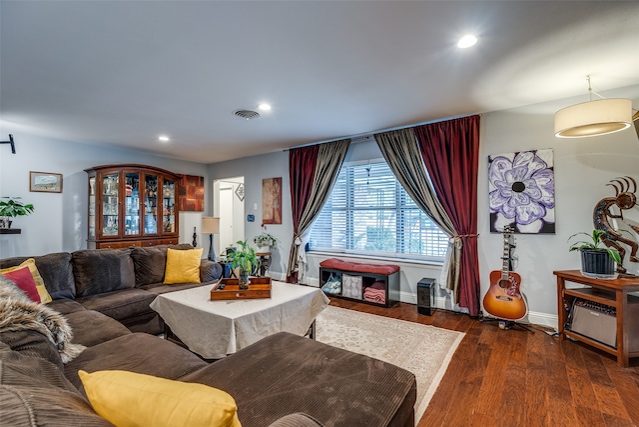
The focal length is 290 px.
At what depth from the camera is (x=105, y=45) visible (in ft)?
6.53

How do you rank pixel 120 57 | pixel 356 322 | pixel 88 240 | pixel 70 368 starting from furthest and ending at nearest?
pixel 88 240
pixel 356 322
pixel 120 57
pixel 70 368

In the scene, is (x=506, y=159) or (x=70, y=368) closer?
(x=70, y=368)

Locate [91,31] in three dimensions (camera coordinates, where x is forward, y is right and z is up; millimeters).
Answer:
(1839, -1444, 1150)

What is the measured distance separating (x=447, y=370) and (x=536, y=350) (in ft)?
3.16

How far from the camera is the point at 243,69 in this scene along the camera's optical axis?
2334mm

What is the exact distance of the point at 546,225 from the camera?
3.04m

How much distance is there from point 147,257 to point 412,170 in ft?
11.1

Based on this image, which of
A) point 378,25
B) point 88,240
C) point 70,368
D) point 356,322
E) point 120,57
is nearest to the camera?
point 70,368

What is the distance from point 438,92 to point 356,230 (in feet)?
7.86

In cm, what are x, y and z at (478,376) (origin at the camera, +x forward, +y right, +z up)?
(213, 117, -120)

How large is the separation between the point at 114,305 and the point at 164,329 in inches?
19.1

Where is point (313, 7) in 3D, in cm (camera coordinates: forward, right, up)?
(164, -4, 116)

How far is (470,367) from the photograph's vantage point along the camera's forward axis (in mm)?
2262

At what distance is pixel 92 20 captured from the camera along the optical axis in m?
1.74

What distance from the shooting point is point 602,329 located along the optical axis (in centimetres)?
238

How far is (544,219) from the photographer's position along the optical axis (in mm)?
3051

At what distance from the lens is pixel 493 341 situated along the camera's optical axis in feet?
8.95

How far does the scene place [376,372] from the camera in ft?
4.45

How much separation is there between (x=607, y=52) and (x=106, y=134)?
5532 millimetres

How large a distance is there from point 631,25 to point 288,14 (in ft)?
7.06

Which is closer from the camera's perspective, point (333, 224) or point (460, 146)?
point (460, 146)

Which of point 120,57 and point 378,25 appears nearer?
point 378,25
